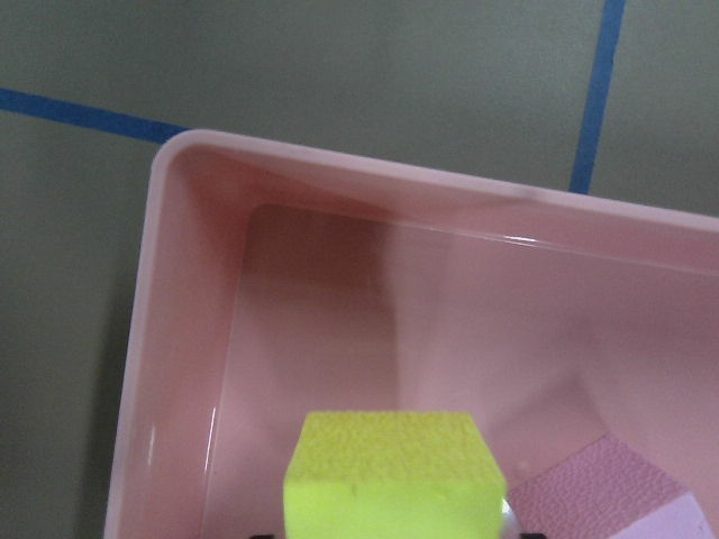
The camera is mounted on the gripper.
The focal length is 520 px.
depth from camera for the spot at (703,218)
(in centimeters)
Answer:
15.5 centimeters
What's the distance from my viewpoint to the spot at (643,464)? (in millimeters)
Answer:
229 millimeters
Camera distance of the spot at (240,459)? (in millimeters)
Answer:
257 millimeters
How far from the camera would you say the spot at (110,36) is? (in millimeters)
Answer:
245 millimeters
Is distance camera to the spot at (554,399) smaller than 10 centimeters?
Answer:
no
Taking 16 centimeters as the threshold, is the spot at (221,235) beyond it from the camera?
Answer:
yes
